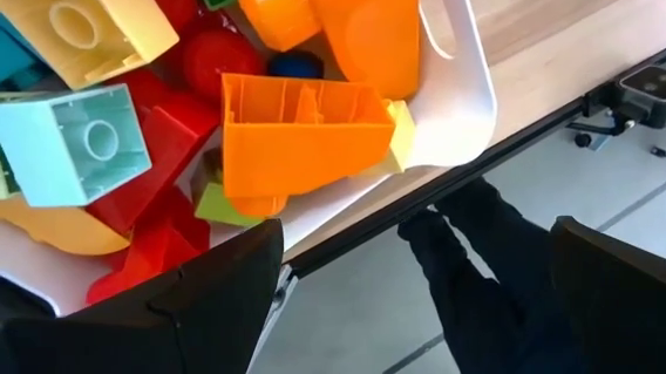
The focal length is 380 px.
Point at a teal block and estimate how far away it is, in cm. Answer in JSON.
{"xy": [72, 138], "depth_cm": 11.3}
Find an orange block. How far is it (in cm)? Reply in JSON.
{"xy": [308, 127], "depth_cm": 13.4}
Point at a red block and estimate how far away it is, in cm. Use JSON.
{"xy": [181, 123], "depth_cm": 13.8}
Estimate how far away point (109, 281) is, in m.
0.16
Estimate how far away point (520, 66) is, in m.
0.27
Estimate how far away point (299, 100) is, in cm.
15.1
